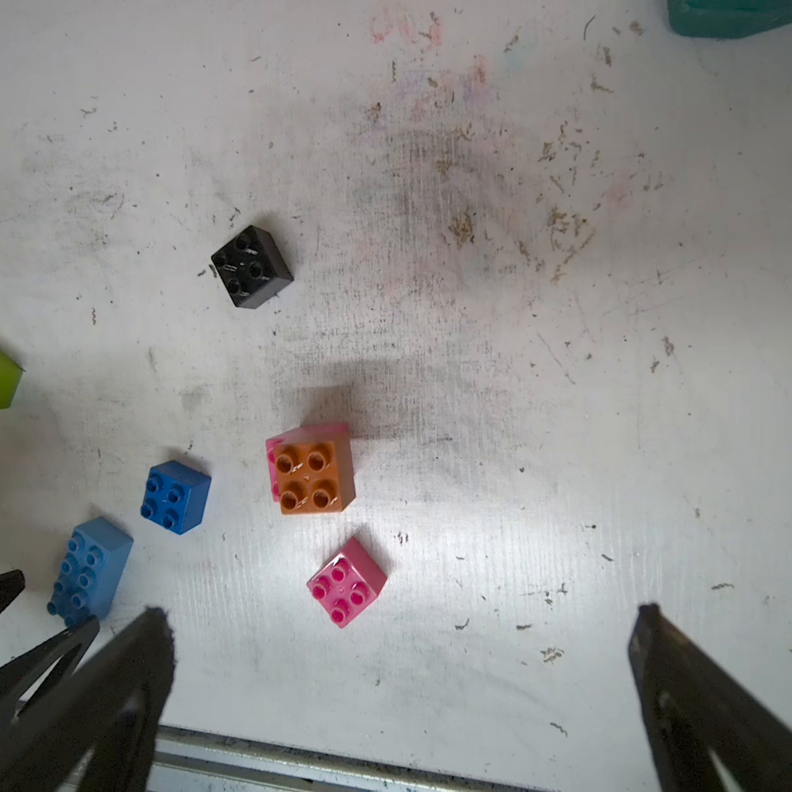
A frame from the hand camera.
Q1. is the orange lego brick near column 313, row 471 close enough for the fingertips if they can only reach 290 mm? Reply YES or NO.
A1. YES.

Q2. left or right: the pink brick near column 348, row 581 position relative to gripper in the image?
A2. Left.

